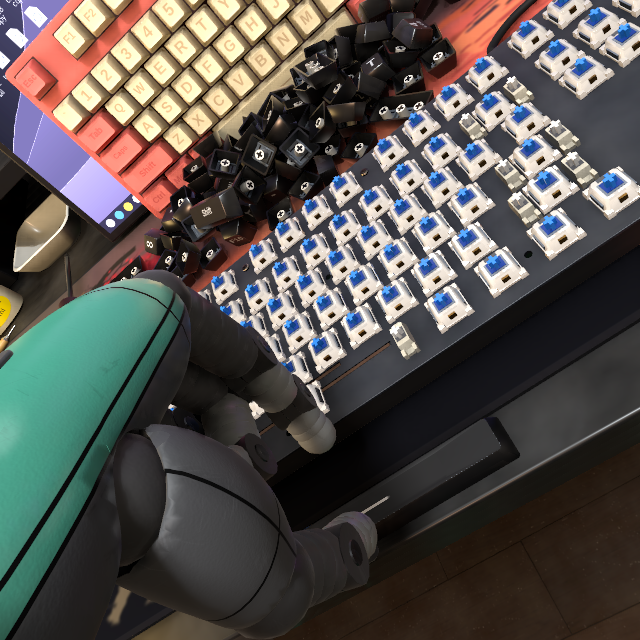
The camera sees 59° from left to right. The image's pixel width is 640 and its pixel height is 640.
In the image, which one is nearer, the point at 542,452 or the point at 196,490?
the point at 196,490

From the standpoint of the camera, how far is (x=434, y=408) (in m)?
0.227

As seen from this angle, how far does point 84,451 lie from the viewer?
0.281 ft

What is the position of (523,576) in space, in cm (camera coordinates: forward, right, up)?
(86.6, 31.3, -39.4)

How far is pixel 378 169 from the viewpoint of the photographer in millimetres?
286

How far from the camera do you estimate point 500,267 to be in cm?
21.0

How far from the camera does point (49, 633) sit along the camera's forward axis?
0.070 m

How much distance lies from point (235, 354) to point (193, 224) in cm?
23.3

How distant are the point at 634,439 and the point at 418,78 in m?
0.225

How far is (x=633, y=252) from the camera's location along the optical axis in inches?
8.20

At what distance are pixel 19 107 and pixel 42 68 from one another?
46 mm

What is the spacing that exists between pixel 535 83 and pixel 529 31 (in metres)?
0.028

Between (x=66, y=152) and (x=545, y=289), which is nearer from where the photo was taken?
(x=545, y=289)

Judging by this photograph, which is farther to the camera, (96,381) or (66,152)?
(66,152)

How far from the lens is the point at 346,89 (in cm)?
31.2

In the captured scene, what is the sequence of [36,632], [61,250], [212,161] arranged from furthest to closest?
[61,250], [212,161], [36,632]

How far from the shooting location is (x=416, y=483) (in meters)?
0.211

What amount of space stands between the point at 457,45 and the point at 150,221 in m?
0.258

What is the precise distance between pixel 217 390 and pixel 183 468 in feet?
0.263

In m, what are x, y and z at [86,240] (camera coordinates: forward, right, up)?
(0.509, -0.211, 0.072)

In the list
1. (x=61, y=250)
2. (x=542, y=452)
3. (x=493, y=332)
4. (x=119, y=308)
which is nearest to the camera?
(x=119, y=308)

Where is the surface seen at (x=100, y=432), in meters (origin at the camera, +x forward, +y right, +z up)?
(0.090, -0.035, -0.018)

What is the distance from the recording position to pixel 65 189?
0.426 m
